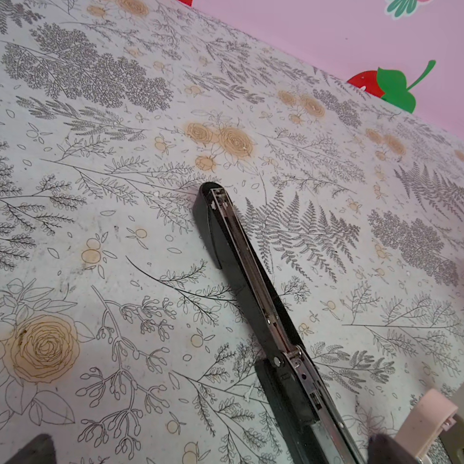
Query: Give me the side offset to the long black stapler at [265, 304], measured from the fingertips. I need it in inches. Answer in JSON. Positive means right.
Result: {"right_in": 1.5}
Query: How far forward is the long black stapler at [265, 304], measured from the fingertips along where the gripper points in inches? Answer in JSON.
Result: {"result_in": 5.3}
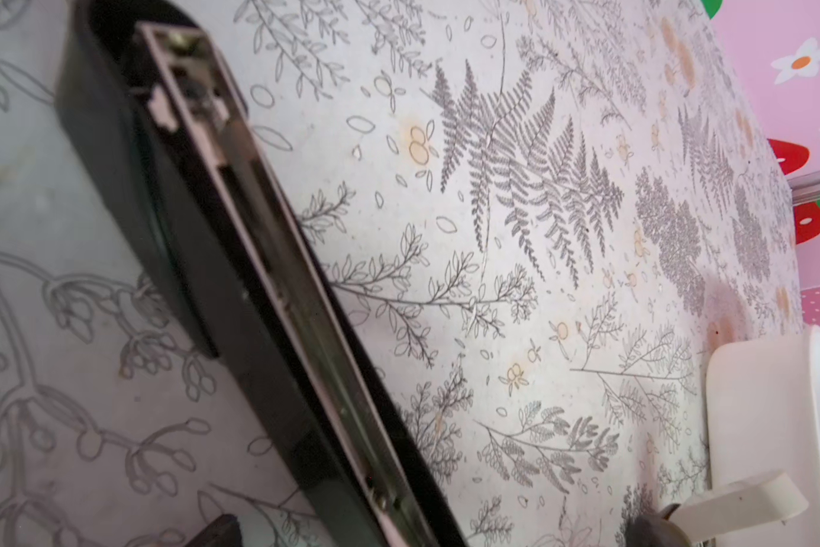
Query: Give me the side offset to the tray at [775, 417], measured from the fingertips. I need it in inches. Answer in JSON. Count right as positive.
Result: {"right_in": 9.0}
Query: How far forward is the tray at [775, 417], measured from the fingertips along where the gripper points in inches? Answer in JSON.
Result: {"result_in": 5.6}
